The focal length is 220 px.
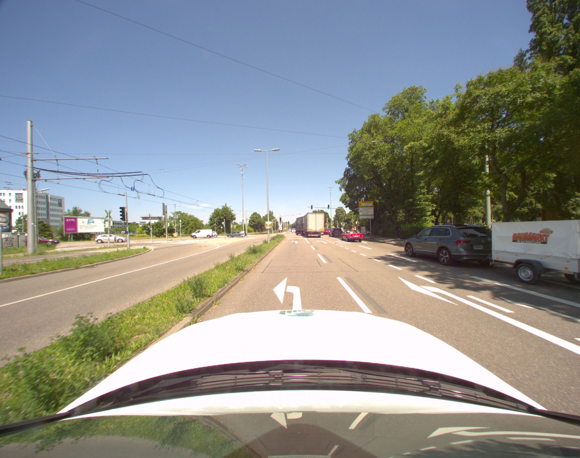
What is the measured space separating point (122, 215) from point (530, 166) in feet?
91.2

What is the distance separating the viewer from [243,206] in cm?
4302

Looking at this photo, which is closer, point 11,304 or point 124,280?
point 11,304

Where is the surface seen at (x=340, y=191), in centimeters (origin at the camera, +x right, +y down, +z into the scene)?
(687, -520, 3178)

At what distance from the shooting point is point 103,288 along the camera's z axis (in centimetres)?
620

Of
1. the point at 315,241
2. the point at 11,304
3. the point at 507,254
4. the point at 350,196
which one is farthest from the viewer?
the point at 350,196

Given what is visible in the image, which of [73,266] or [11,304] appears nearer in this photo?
[11,304]

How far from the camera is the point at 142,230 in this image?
223 ft

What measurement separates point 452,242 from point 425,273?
2230 mm

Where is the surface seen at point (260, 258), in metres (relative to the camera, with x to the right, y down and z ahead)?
(-1.67, 1.48, 10.64)

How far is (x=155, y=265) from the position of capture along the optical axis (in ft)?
33.7

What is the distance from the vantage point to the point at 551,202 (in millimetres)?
23347

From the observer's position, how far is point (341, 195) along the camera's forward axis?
3876cm

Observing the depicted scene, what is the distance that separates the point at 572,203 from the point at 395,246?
2079cm

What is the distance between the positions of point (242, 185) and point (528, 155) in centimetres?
3909

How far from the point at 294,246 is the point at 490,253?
487 inches

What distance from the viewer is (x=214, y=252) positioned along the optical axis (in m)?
14.9

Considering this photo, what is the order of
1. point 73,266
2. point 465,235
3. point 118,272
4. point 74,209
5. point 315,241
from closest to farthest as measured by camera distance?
point 465,235, point 118,272, point 73,266, point 315,241, point 74,209

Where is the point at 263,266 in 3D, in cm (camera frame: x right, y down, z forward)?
(-122, 156, 878)

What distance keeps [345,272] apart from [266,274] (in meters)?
2.72

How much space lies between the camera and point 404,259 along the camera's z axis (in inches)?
400

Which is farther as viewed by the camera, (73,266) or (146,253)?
(146,253)

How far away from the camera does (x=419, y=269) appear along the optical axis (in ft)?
25.7
